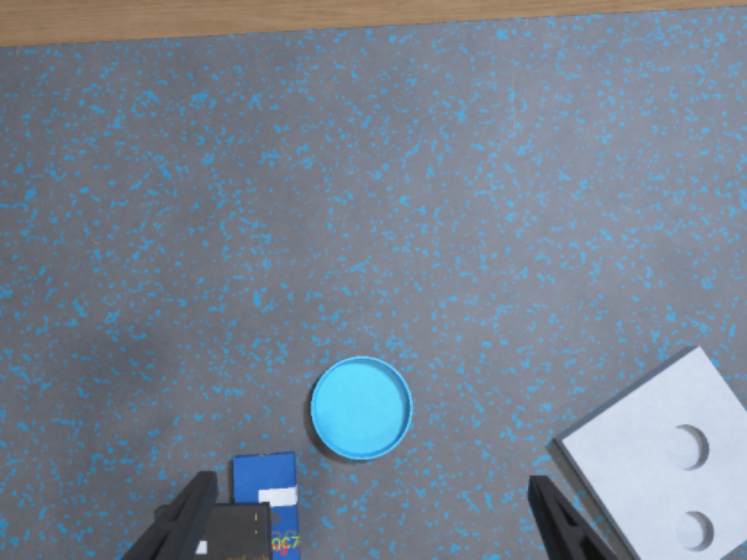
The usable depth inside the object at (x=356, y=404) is 0.009 m.
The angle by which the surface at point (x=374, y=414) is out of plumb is 90 deg.
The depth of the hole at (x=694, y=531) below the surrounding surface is 0.008 m.
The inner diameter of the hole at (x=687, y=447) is 0.029 m.
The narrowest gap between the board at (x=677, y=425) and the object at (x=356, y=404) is 0.096 m.
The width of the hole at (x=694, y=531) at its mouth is 0.024 m.
